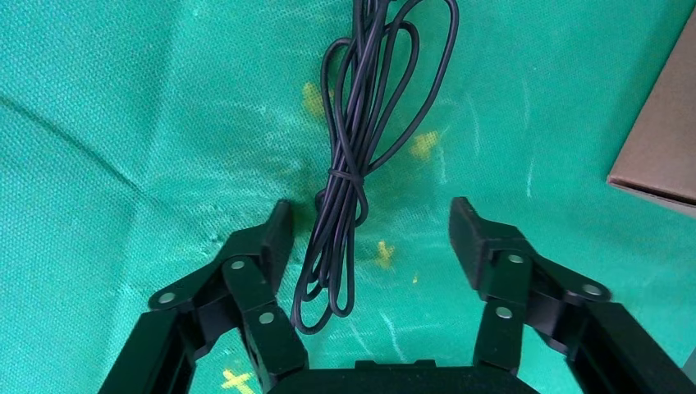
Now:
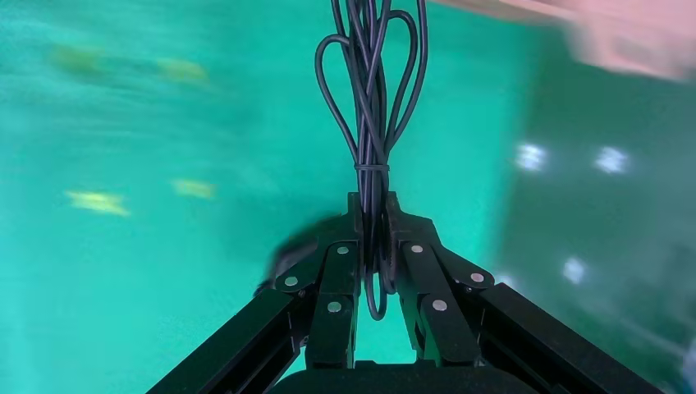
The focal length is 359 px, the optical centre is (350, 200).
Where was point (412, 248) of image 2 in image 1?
on the gripper
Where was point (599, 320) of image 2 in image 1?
out of view
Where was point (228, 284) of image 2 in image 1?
out of view
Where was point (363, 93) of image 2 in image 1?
moved
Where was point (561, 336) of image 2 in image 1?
on the gripper
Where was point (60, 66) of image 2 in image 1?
hidden
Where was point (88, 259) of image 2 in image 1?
out of view
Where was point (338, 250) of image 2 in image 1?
on the gripper
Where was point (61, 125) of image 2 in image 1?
hidden
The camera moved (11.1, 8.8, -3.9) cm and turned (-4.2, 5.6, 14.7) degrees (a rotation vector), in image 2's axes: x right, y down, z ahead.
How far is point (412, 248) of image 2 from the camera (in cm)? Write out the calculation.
Match in image 1: it moves with the camera, so can't triangulate
Estimated depth ≈ 11.4 cm
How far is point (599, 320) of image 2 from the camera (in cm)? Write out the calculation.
Match in image 1: out of view, so can't triangulate
Estimated depth ≈ 50.8 cm
